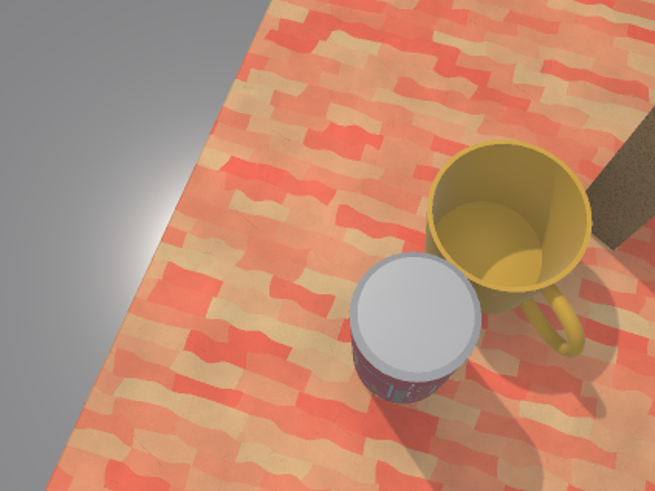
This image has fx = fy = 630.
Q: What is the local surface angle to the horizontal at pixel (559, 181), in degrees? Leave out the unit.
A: 86
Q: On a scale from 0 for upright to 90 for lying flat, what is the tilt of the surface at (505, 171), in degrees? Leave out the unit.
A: 4
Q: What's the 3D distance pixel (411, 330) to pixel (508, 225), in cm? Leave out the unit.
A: 17.6
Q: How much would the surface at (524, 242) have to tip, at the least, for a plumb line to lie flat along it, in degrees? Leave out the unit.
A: 90
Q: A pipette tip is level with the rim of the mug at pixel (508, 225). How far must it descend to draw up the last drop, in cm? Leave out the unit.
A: 7.8
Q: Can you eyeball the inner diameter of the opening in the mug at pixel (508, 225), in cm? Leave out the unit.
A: 9.1
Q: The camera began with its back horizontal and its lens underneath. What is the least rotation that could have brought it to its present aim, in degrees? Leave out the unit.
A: 19
